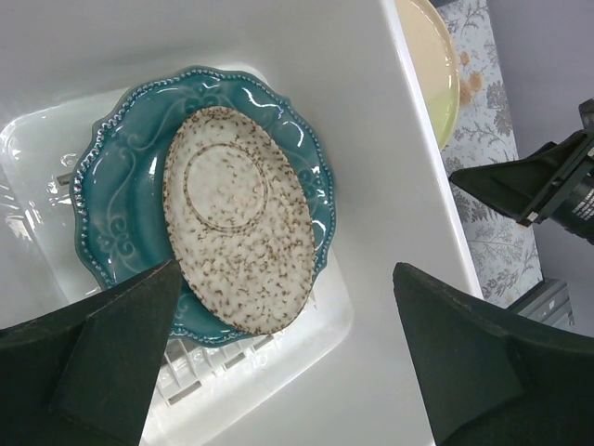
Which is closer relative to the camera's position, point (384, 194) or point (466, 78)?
point (384, 194)

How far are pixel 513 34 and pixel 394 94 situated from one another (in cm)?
49.9

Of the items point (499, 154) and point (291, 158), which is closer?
point (291, 158)

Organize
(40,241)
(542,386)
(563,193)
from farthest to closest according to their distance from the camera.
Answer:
(563,193)
(40,241)
(542,386)

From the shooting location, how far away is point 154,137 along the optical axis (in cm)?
25.3

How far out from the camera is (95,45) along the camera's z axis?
216 millimetres

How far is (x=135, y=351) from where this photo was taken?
0.356 ft

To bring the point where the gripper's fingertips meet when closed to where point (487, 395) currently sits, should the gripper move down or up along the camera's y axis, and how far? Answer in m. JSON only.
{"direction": "down", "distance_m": 0.019}

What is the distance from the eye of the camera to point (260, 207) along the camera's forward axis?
285mm

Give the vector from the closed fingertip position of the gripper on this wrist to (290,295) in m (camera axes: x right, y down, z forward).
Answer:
(0.002, 0.037, 0.144)

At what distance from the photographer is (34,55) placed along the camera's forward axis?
19.7 centimetres

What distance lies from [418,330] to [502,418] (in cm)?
4.8

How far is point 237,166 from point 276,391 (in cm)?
21.8

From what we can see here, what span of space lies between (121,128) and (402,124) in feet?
0.625

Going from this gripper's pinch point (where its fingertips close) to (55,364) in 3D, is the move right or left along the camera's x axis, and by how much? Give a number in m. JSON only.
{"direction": "left", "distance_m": 0.045}

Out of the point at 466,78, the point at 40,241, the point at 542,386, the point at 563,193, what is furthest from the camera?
the point at 466,78

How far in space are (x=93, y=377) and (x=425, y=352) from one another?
9.4 centimetres

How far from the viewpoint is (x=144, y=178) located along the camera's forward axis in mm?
251

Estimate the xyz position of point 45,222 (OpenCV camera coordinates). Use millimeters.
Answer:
(-179, -3, 263)

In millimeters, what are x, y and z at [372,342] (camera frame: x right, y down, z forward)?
(83, 116, 365)

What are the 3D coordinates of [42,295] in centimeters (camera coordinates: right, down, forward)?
(-18.0, 5.0, 26.2)

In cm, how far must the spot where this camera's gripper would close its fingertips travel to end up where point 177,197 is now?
13.3

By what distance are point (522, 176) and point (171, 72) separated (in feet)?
1.147

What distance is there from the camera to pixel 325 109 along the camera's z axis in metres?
0.302

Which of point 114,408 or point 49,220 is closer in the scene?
point 114,408

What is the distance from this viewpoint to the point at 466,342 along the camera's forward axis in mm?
88

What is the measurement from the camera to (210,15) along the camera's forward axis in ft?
0.787
